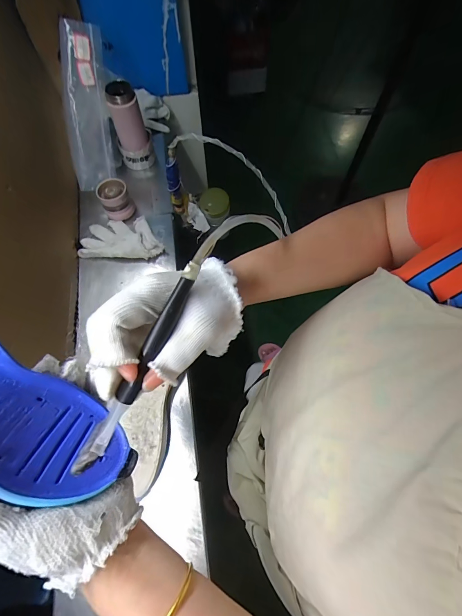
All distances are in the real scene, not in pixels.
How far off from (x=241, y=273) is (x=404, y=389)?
0.492 feet

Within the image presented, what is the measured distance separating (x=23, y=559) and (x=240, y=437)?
10.94 inches

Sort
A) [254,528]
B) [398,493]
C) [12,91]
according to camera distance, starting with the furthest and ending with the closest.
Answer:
[12,91]
[254,528]
[398,493]

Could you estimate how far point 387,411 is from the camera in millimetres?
191

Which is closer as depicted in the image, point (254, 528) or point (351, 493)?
point (351, 493)

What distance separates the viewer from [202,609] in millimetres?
221

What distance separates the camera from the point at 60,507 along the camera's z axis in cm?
21.2

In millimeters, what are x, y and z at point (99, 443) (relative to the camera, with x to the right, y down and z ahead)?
(-90, 93, 213)

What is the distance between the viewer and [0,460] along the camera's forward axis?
0.202 m

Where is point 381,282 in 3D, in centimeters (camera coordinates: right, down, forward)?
(10.9, -1.9, 22.5)

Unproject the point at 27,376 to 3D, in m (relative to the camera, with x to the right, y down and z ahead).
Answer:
(-0.148, 0.049, 0.225)

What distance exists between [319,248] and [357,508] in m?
0.207

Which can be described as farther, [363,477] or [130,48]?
[130,48]

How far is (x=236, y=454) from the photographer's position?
0.423m

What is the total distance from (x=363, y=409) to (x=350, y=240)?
0.540 feet

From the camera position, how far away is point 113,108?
64.7 centimetres

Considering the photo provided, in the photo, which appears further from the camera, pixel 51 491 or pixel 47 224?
pixel 47 224

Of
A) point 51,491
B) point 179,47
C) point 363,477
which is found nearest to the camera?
point 363,477

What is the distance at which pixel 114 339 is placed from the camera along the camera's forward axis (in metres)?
0.207

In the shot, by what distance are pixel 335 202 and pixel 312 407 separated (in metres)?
1.725

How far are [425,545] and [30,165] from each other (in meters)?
0.796

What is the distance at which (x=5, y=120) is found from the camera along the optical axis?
0.576 metres

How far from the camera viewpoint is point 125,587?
0.215m
